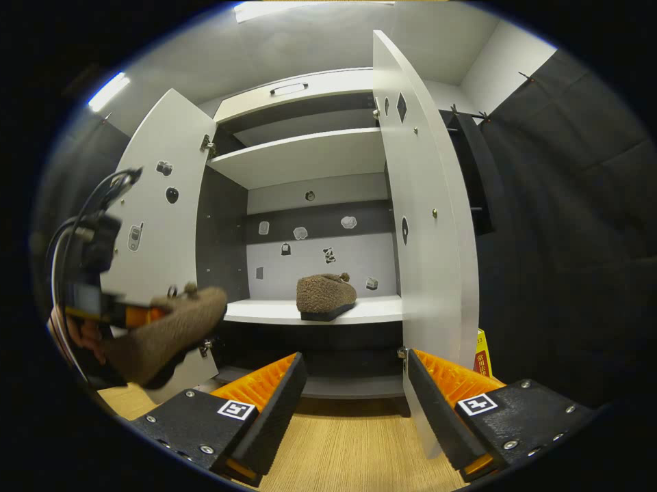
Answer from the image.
What's the z-distance of the yellow box seen at (482, 351) from the camera?
Approx. 33.1 cm
Report the depth value at point (343, 197).
Approx. 73.5 cm
Need the closer of point (315, 117) and point (353, 99) to the camera.
Point (353, 99)
I'd like the distance from the camera to point (358, 197).
Approx. 72.6 cm
What distance is point (434, 113) from the camera at?
Approx. 14.4 cm
Compute the depth of point (419, 290) in camera coordinates.
Approx. 23.9 cm
Distance of point (350, 372) from the lens?
Approx. 45.0 cm
